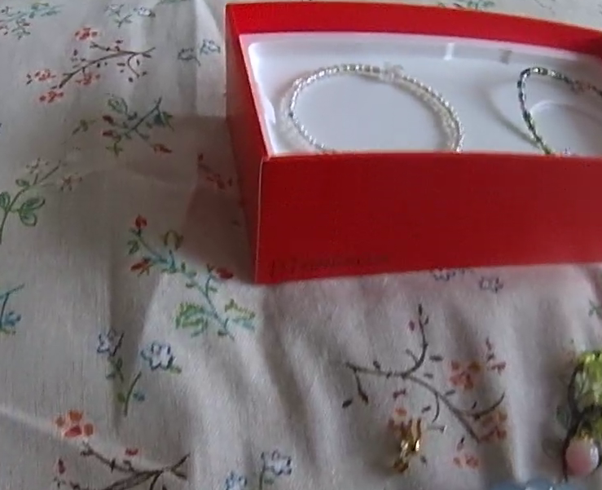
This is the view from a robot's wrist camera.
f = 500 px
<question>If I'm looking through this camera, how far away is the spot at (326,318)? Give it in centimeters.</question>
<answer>About 19.8 cm.</answer>
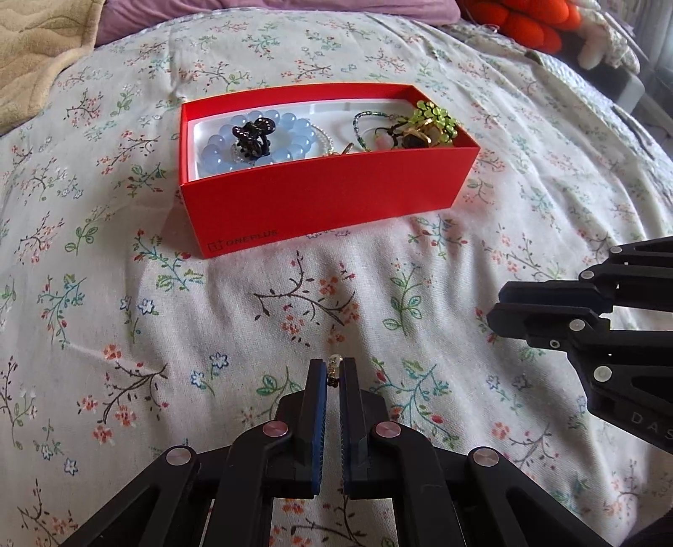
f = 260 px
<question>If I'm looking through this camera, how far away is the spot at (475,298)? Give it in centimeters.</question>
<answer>About 17.9 cm.</answer>
